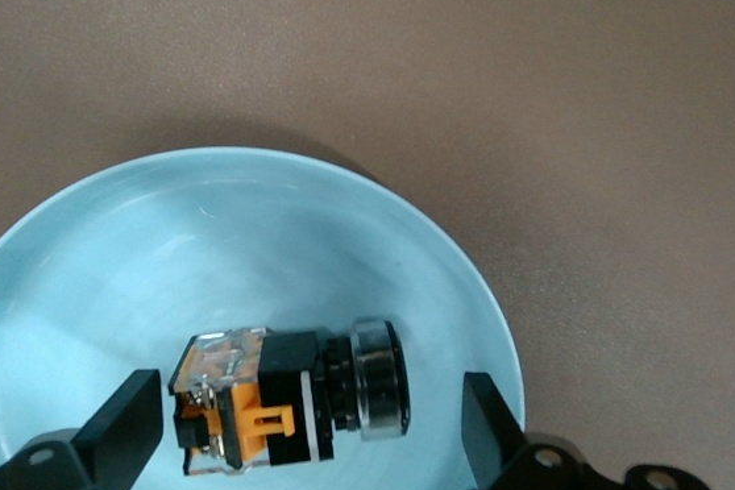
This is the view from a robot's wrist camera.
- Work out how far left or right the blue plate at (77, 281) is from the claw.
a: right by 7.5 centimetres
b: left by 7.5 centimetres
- b
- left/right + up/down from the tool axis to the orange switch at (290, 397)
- Left by 0.5 centimetres / up by 1.1 centimetres
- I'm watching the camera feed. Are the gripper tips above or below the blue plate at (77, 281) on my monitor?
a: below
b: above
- a
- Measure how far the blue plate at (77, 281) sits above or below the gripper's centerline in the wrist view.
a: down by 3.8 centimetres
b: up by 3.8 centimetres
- b
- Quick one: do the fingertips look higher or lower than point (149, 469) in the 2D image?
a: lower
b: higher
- b
